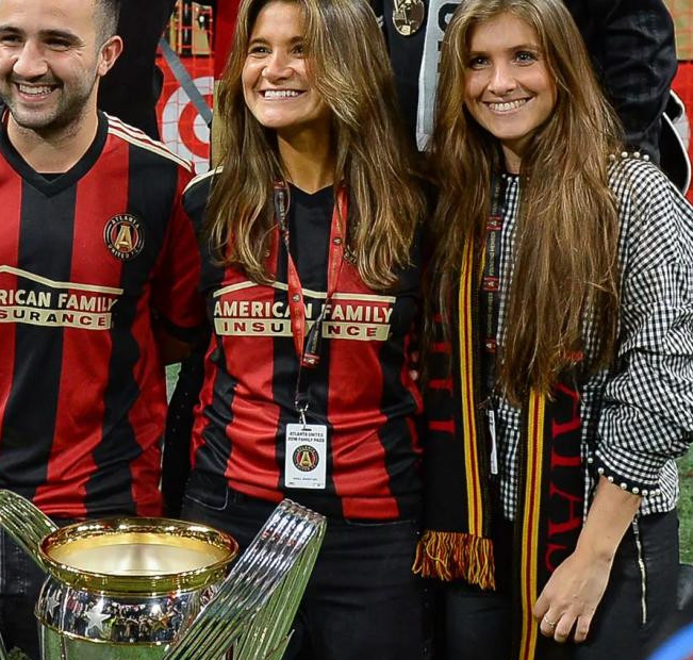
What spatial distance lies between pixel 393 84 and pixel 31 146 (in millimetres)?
580

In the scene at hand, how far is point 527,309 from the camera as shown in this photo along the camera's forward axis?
2.24m

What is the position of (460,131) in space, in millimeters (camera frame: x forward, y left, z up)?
(2311, -177, 309)

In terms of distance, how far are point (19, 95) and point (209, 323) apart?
0.47m

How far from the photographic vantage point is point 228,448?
7.61 ft

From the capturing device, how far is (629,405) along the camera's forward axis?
221 centimetres

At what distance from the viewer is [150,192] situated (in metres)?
2.35

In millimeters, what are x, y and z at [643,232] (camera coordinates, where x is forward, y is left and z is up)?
(2249, -447, 147)

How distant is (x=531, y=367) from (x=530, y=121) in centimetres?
38

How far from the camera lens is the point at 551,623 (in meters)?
2.24

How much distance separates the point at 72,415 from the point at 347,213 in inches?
20.6

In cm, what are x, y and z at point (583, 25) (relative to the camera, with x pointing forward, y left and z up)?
(256, -41, 53)

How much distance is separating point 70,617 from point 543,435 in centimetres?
86

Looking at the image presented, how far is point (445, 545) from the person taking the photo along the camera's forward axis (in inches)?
90.9

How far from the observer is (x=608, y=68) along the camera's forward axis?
2.50 m

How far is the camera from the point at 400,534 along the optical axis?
7.64 ft

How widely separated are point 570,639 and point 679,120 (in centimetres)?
109

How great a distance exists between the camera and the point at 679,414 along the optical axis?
218 centimetres
